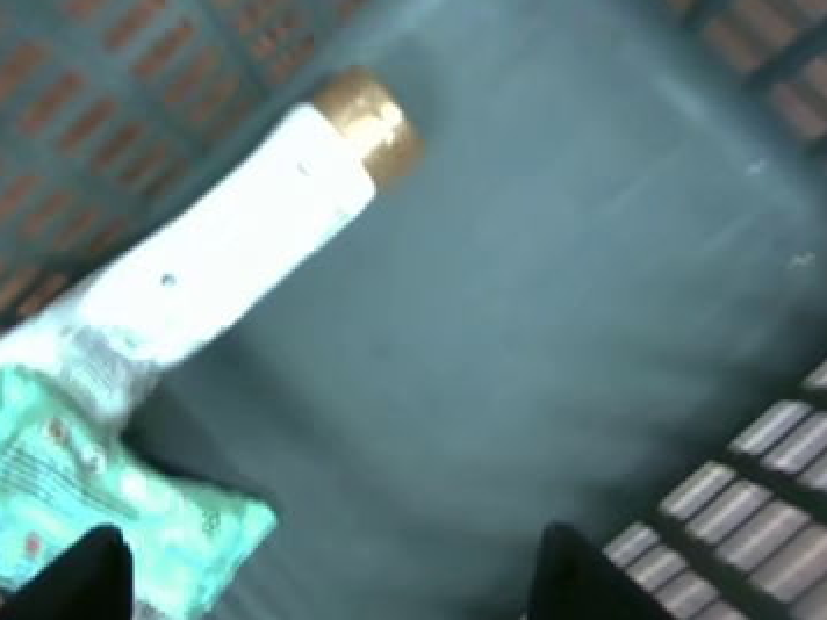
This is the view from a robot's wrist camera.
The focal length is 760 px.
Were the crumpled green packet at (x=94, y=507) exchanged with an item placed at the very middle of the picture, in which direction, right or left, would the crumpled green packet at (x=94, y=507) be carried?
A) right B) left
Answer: A) right
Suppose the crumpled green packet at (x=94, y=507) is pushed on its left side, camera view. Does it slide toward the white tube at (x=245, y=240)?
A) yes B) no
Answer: A) yes
